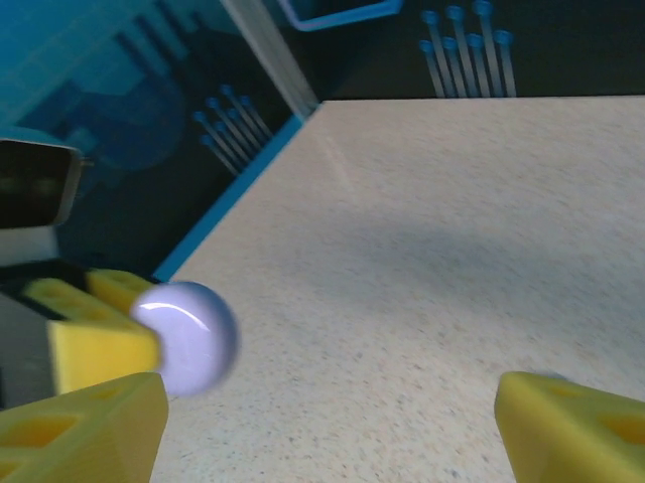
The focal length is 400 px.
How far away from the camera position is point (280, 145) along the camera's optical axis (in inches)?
31.20

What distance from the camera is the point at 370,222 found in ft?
1.70

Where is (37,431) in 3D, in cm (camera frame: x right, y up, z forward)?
(-5.3, -3.4, 7.2)

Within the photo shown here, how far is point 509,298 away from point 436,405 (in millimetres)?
119

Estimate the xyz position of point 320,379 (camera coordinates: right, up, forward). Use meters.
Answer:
(-0.003, -0.139, 0.407)

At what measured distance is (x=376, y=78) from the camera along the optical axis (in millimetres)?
668

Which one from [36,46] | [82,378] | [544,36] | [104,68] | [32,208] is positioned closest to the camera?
[82,378]

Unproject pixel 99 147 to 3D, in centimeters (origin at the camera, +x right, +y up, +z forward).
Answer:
(-35.3, 15.5, 61.5)

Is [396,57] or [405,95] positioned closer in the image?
[396,57]

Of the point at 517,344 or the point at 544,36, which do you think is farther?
the point at 544,36

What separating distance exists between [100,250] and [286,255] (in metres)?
0.34

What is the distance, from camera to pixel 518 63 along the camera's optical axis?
0.49 metres

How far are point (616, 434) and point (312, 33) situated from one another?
73.3 cm

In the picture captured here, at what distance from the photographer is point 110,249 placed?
2.177 ft

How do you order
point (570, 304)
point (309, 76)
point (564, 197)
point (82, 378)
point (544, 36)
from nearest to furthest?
point (82, 378) → point (570, 304) → point (564, 197) → point (544, 36) → point (309, 76)

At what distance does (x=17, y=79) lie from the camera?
0.53 meters

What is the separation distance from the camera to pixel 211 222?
0.73m

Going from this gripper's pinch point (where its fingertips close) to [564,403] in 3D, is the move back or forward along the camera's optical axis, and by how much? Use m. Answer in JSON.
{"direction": "back", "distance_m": 0.021}

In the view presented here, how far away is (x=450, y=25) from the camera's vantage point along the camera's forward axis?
511 millimetres

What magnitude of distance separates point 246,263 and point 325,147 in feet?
0.82

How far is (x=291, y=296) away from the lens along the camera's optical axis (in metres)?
0.50

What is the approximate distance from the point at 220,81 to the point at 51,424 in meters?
0.74

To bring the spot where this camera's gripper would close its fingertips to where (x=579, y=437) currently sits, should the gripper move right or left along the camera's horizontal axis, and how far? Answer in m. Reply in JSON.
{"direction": "right", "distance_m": 0.040}

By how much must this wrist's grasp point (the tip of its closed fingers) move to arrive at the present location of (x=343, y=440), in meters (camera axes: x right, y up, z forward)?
(0.016, -0.143, 0.265)

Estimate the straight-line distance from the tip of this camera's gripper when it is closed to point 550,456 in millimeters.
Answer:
46

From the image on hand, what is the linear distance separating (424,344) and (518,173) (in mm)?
230

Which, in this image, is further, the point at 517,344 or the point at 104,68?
the point at 104,68
